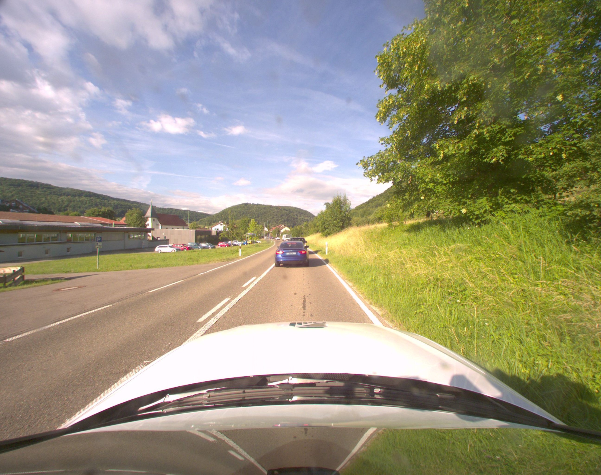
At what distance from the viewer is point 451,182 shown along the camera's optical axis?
10679mm

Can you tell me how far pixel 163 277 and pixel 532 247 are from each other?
1223cm

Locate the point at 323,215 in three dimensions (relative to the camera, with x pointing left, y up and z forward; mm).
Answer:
(-4097, 4415, 48521)

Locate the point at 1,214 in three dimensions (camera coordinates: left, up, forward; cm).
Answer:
(6378, 458, 4726)

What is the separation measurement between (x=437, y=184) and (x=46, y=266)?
3556 centimetres

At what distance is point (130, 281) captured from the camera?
910 cm

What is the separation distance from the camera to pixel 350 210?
42.1m

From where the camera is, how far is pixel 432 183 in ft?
34.4

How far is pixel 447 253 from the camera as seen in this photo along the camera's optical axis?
7.11 m

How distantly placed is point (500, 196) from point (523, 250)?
3565 millimetres

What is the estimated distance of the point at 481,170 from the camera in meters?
9.61

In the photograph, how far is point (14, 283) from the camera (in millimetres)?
11562

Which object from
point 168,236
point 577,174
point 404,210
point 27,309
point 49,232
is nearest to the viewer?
point 577,174

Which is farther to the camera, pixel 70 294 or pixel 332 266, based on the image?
pixel 332 266

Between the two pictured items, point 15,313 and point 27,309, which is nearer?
point 15,313

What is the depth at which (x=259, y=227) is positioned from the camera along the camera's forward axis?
237 feet

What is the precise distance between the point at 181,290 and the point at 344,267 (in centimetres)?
676

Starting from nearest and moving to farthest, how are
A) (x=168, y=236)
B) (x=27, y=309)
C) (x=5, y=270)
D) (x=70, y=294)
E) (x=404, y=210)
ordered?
1. (x=27, y=309)
2. (x=70, y=294)
3. (x=404, y=210)
4. (x=5, y=270)
5. (x=168, y=236)

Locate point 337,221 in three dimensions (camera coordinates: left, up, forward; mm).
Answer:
(-5834, 2567, 39386)

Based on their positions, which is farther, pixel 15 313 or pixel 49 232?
pixel 49 232

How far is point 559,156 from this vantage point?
648cm

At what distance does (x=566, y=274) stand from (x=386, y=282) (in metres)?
3.34

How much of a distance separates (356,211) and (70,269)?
3726 centimetres
